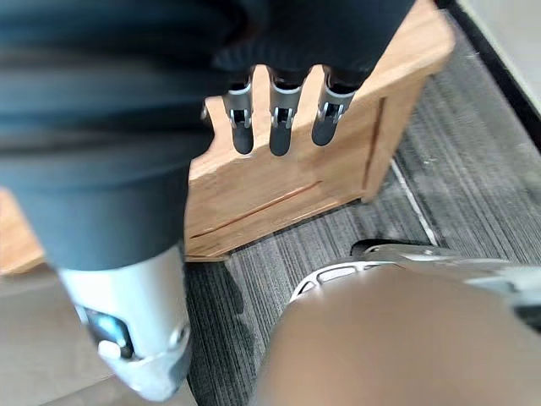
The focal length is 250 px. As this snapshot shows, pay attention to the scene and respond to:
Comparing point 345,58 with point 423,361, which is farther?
point 423,361

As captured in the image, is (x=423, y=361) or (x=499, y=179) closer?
(x=423, y=361)

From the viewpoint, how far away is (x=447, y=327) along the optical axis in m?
0.138

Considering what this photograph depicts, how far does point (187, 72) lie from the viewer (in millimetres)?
48

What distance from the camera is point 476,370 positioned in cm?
11.4

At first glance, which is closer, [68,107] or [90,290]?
[68,107]

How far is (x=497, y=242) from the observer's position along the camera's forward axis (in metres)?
0.495

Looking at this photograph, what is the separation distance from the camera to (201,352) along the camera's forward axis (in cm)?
62.3

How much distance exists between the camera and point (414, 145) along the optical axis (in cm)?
55.7

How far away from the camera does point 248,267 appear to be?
626mm

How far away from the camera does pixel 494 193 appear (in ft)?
1.674

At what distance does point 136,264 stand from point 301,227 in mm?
547

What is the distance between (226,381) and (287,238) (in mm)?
358

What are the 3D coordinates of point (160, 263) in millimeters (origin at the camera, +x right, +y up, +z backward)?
(-30, -15, -74)

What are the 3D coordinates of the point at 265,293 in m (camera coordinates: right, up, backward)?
(0.003, -0.190, -0.606)

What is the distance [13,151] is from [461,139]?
68.6 centimetres

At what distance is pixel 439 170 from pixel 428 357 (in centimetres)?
52.6
